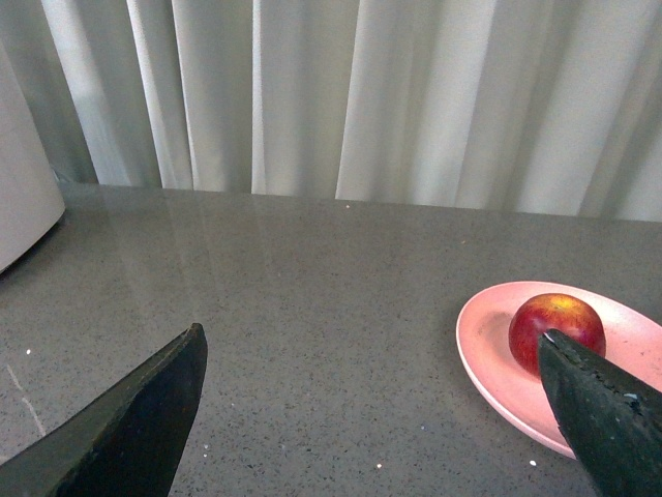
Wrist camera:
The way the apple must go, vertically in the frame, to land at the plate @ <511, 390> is down.
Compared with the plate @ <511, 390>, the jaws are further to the left in the image.
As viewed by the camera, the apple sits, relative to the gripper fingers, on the right.
